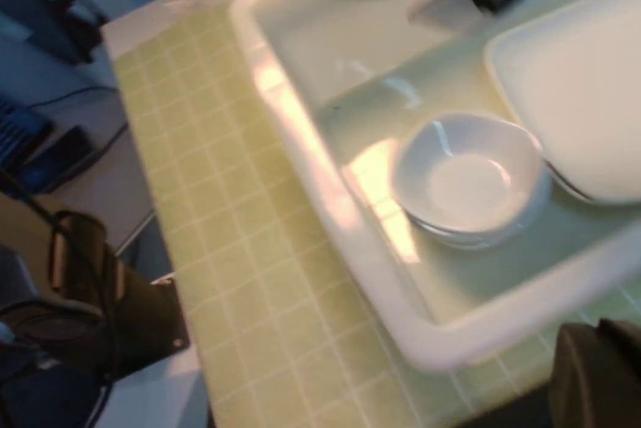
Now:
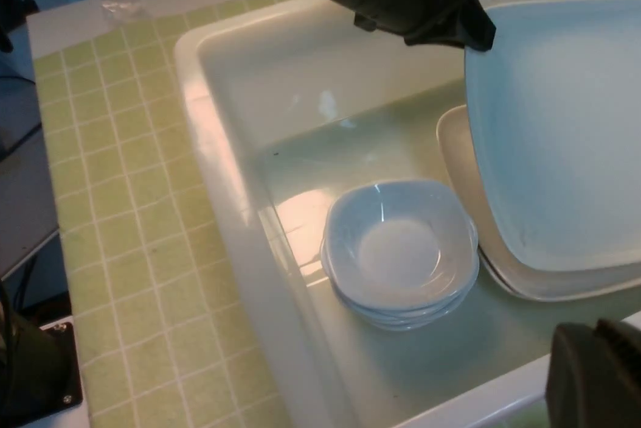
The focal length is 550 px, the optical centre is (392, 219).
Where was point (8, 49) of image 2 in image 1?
[90, 61]
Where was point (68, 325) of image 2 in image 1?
[171, 280]
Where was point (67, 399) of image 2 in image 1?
[177, 343]
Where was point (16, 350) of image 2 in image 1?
[128, 293]
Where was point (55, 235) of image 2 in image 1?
[152, 216]
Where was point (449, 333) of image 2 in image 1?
[524, 249]
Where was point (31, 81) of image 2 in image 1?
[113, 89]
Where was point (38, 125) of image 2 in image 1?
[124, 124]
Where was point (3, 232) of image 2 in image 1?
[104, 221]
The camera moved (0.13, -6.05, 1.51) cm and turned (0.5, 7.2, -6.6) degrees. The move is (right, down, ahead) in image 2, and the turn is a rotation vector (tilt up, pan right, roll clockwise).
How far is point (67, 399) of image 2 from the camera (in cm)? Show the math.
In image 1: (177, 343)
Lens distortion: small
Corrected for the turn = (177, 343) rotated by (-0.5, -7.2, 6.6) degrees = (78, 325)
Shift in y = 325 - 399 = -74 px
Pixels from centre = 325 - 219 = 106 px
Depth = (focal length * move down - pixels from centre * move ahead) / shift = (550 * (-6.05) - 106 * 1.51) / (-74) = (-3327.5 - 160.06) / (-74) = -3487.56 / (-74) = 47.1 cm
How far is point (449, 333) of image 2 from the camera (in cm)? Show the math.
In image 1: (524, 249)
Lens distortion: small
Corrected for the turn = (524, 249) rotated by (-0.5, -7.2, 6.6) degrees = (448, 264)
Shift in y = 264 - 333 = -69 px
Pixels from centre = 264 - 219 = 45 px
Depth = (focal length * move down - pixels from centre * move ahead) / shift = (550 * (-6.05) - 45 * 1.51) / (-69) = (-3327.5 - 67.95) / (-69) = -3395.45 / (-69) = 49.2 cm
